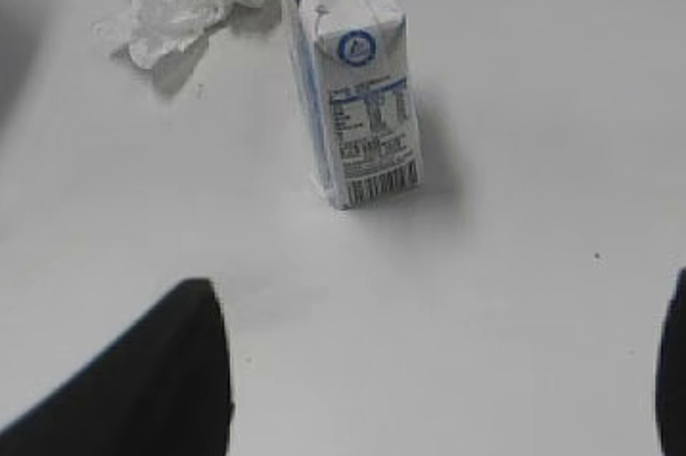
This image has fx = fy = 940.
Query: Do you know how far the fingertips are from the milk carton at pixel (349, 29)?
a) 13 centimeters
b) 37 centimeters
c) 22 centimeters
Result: c)
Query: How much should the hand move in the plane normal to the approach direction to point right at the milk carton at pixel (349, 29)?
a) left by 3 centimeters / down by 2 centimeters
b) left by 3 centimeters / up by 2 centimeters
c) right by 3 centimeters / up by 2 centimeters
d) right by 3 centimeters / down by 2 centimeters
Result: a)
